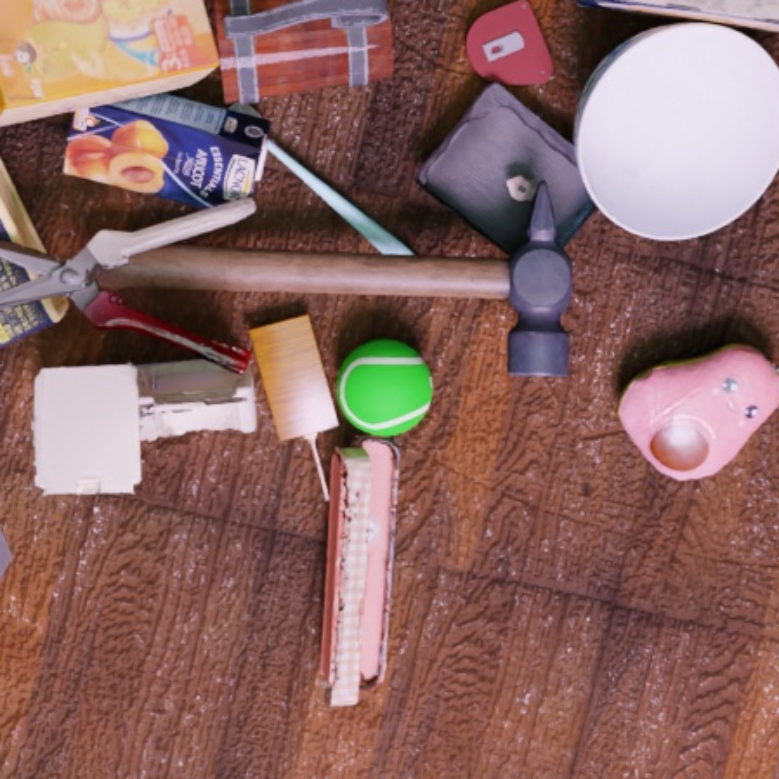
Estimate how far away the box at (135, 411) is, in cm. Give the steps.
Opposite edges: (32, 433), (257, 421)
True size across the view ≈ 14.5 cm
Size in pixels = √((257 − 32)² + (433 − 421)²) = 225 px
Focal length ≈ 1590 px
Depth = focal length × true size / size in pixels = 1590 × 14.5 / 225 = 102.5 cm
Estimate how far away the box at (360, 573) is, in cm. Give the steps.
Opposite edges: (365, 440), (353, 705)
True size across the view ≈ 18.5 cm
Size in pixels = √((365 − 353)² + (705 − 440)²) = 265 px
Depth = focal length × true size / size in pixels = 1590 × 18.5 / 265 = 111.0 cm
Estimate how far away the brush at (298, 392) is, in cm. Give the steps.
Opposite edges: (274, 322), (318, 471)
True size across the view ≈ 10.8 cm
Size in pixels = √((318 − 274)² + (471 − 322)²) = 155 px
Depth = focal length × true size / size in pixels = 1590 × 10.8 / 155 = 110.8 cm
